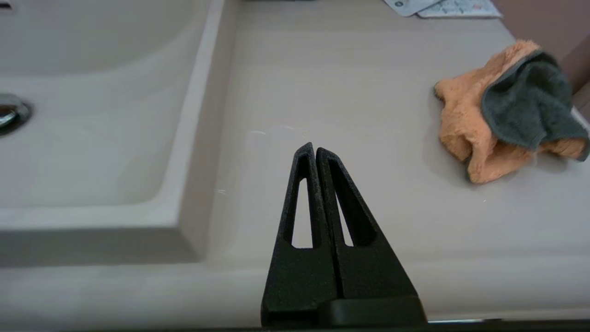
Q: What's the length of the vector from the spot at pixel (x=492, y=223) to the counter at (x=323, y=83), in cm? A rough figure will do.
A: around 21 cm
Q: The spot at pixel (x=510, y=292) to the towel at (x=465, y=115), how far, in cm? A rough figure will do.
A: around 14 cm
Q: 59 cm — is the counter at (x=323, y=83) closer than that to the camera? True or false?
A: true
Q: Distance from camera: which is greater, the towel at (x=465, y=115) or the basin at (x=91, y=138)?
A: the basin
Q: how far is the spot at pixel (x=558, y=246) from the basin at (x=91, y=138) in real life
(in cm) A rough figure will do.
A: around 46 cm
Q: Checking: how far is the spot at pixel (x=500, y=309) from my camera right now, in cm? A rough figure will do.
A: around 21 cm
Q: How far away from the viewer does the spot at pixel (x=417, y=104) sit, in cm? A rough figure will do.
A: around 31 cm
